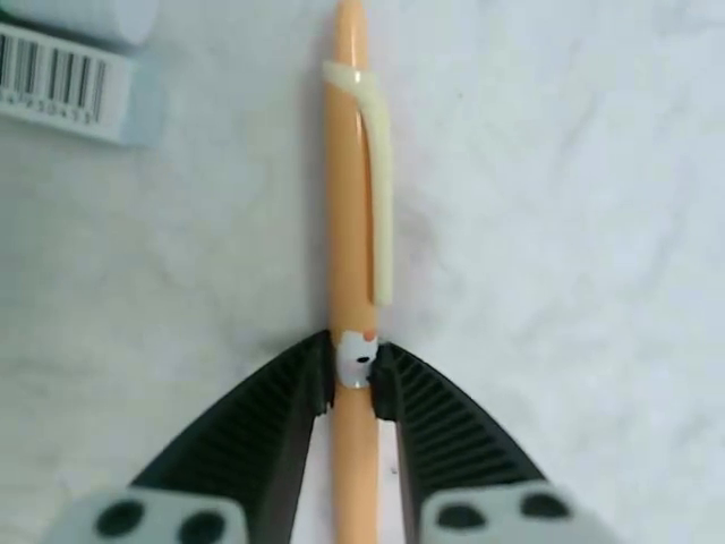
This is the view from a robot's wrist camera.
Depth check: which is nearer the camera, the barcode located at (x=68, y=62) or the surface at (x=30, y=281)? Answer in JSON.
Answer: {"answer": "barcode located at (x=68, y=62)"}
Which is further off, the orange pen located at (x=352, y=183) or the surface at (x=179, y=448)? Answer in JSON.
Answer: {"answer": "orange pen located at (x=352, y=183)"}
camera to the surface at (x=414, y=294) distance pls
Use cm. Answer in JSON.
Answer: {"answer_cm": 13.3}
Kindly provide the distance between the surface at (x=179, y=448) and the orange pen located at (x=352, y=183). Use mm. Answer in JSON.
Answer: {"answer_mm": 64}
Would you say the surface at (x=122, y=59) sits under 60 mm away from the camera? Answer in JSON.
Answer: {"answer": false}
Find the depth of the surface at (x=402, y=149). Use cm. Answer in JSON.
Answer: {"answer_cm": 12.3}
